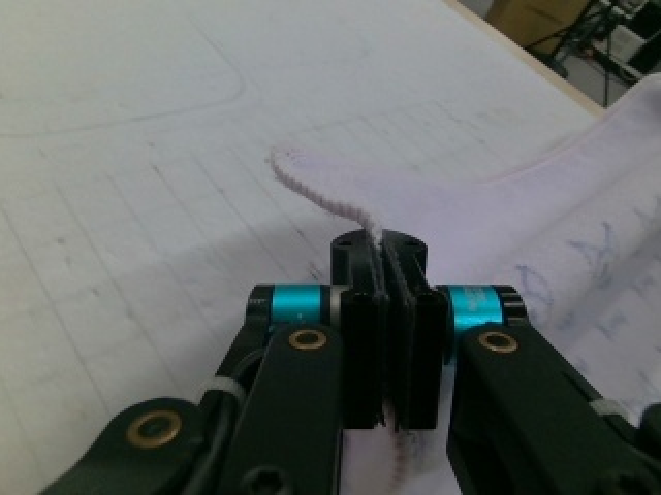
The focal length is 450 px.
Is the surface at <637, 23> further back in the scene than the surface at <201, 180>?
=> yes
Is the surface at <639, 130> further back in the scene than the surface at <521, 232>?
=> yes
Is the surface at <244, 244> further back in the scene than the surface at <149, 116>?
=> no
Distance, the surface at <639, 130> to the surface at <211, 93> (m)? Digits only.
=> 0.254
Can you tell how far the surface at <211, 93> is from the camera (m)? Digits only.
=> 0.245
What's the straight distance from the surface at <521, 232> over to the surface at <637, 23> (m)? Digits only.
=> 3.410
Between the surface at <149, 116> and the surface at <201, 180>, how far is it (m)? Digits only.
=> 0.047
